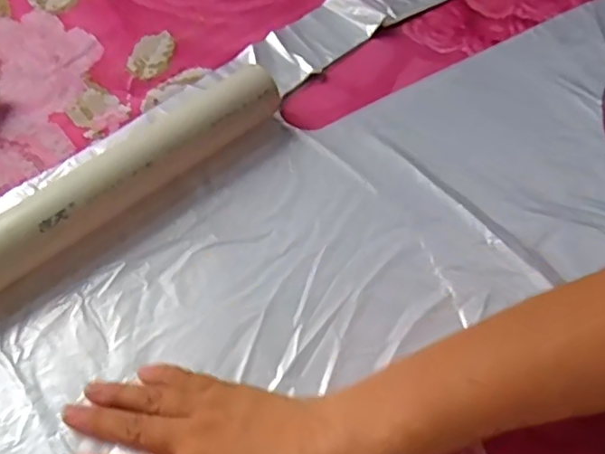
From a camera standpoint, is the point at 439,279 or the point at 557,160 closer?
the point at 439,279

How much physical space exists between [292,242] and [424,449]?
16.0 centimetres

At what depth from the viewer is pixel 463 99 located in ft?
1.565

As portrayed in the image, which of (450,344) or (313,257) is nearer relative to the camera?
(450,344)

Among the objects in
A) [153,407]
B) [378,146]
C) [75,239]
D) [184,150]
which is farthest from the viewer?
[378,146]

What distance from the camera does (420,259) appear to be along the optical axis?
0.404 meters

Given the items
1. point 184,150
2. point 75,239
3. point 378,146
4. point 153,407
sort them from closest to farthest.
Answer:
point 153,407 → point 75,239 → point 184,150 → point 378,146

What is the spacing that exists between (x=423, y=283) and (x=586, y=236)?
0.123 metres

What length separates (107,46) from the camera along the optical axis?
0.460 metres

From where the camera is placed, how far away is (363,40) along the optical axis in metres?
0.498

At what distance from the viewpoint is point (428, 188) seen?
0.428 metres

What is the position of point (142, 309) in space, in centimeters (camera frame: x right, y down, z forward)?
(-10.2, 5.3, 35.4)

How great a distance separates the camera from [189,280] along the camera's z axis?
369mm

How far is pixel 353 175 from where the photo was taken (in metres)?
0.425

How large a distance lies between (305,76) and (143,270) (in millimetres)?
204

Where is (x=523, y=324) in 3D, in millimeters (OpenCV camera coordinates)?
(112, 51, 313)

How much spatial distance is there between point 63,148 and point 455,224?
282mm

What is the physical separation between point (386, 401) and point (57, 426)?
184mm

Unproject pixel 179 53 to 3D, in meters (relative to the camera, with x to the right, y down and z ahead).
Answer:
(-0.100, -0.138, 0.468)

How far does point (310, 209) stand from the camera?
40.8cm

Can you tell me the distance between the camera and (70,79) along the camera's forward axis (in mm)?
435

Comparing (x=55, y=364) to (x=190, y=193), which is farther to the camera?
(x=190, y=193)

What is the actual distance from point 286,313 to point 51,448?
0.530 feet
